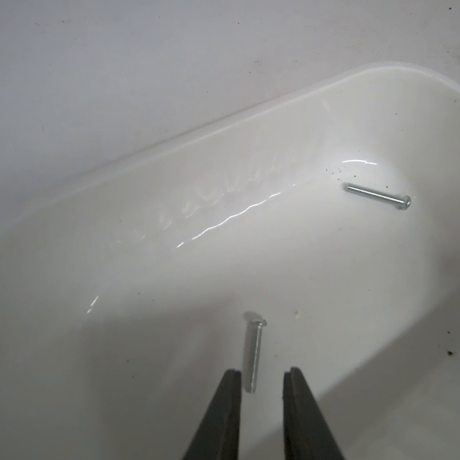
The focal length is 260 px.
- Looking at this frame, how far are the fingertips from the screw located at (256, 324)?
[a] 5 mm
[b] 25 mm
[c] 54 mm
[d] 11 mm
- c
